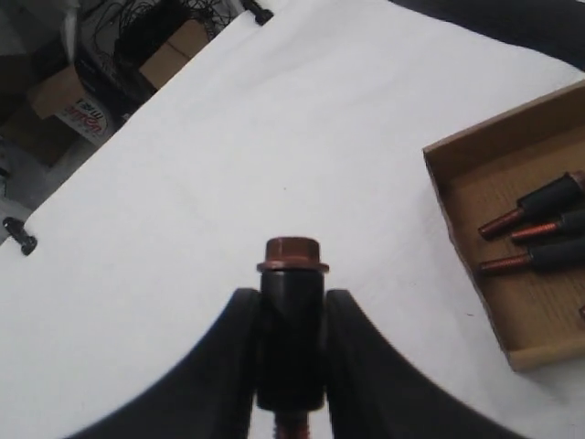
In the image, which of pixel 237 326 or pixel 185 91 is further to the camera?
pixel 185 91

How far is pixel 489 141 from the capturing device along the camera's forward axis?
0.322 meters

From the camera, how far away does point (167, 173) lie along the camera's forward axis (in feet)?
1.657

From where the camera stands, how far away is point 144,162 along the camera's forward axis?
0.533m

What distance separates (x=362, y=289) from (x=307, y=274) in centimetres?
21.9

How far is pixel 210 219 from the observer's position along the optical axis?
44.1 centimetres

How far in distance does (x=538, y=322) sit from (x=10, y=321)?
1.716 ft

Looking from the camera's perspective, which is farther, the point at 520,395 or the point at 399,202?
the point at 399,202

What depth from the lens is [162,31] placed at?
1.933 meters

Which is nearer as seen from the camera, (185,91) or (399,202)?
(399,202)

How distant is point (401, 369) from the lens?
8.0 centimetres

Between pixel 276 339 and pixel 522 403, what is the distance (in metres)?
0.209

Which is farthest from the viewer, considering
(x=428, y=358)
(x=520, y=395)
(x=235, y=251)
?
(x=235, y=251)

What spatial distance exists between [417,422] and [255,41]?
0.536 meters

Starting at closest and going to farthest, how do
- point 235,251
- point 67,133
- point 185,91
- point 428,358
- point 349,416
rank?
point 349,416
point 428,358
point 235,251
point 185,91
point 67,133

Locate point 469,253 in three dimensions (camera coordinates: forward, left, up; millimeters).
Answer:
(312, -122, -38)

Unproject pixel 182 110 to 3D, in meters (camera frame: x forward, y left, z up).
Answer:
(0.550, 0.138, 0.110)

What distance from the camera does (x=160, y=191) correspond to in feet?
1.624

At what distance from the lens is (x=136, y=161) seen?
54.2cm

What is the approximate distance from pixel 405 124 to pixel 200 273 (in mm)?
229

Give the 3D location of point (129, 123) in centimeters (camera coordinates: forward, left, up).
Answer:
(58.9, 21.7, 10.1)

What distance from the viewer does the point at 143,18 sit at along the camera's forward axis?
2.022m

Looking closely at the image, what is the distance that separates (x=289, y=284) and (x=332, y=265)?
0.235 m
